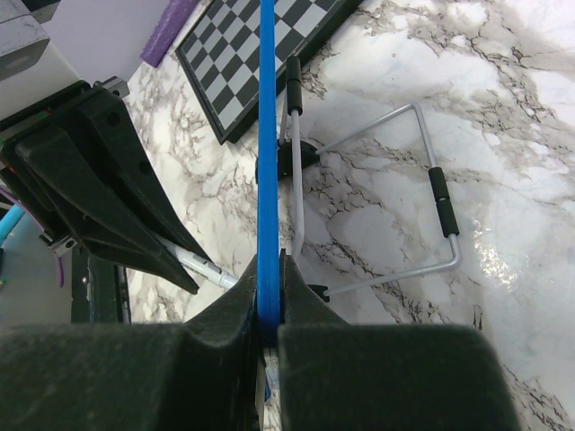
Which is closer to where the photo was taken from, the point at (274, 224) or the point at (18, 196)? Answer in a sentence. In the comparison between the point at (274, 224) and the point at (18, 196), the closer to the camera is the point at (274, 224).
Give the depth of the point at (266, 318) relative to the camera. Answer in a sentence. The distance from the camera to the point at (266, 318) is 9.0cm.
Is the point at (172, 39) more remote from the camera than the point at (429, 104)? Answer yes or no. Yes.
